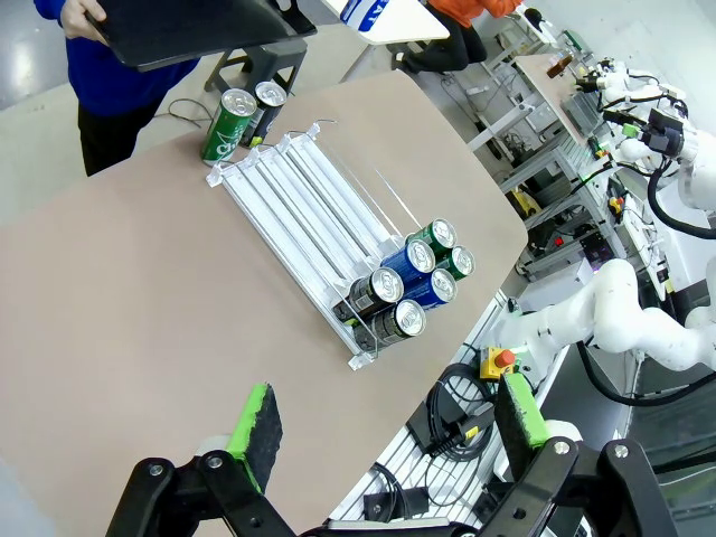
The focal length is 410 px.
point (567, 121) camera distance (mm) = 1753
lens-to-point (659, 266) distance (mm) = 1860
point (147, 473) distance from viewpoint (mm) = 88
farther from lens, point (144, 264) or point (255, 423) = point (144, 264)
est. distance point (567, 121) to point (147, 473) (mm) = 2165
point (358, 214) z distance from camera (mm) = 733
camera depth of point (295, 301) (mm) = 606
